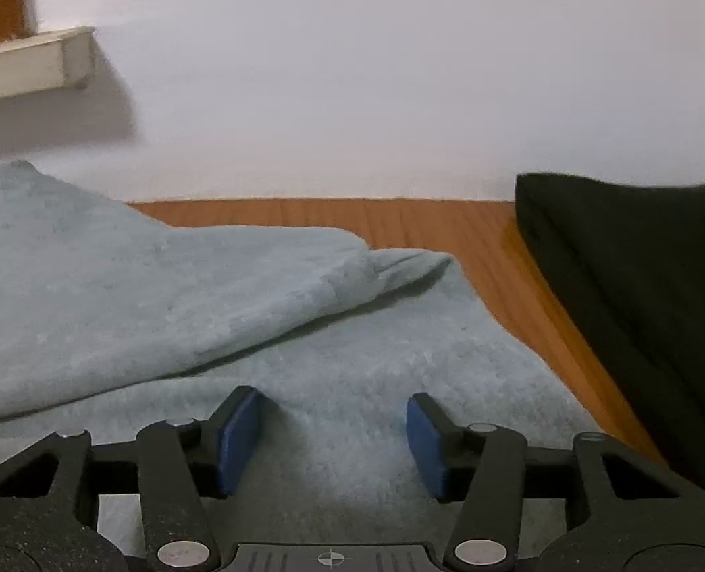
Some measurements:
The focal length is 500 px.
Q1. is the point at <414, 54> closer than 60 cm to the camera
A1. Yes.

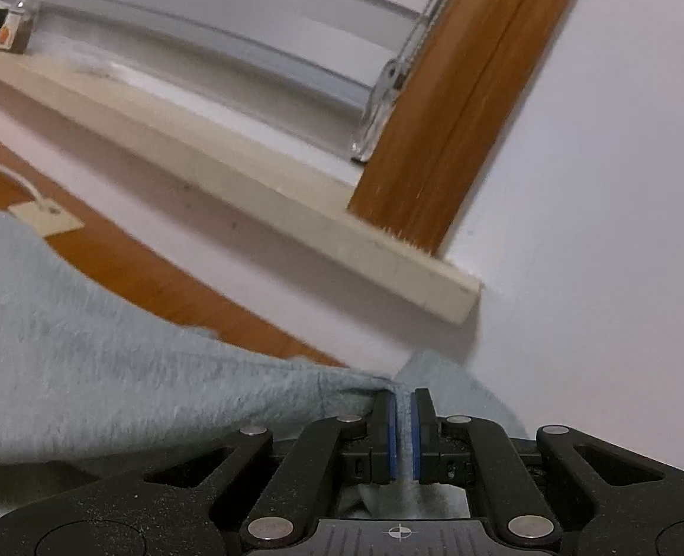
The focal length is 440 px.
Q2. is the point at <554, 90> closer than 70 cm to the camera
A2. Yes.

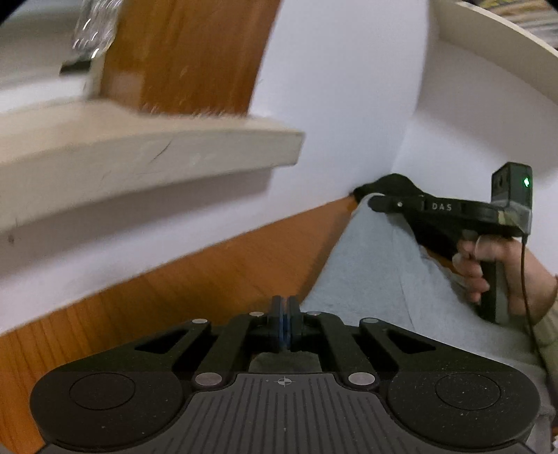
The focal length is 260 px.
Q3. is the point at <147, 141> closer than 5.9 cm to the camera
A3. No.

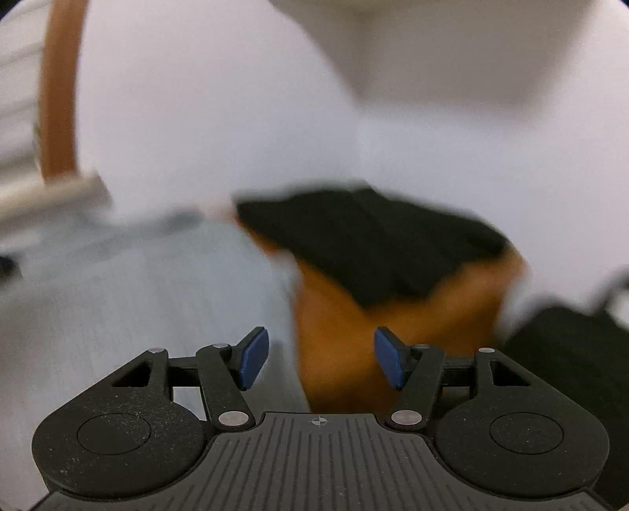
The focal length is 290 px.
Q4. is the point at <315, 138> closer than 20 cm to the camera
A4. No.

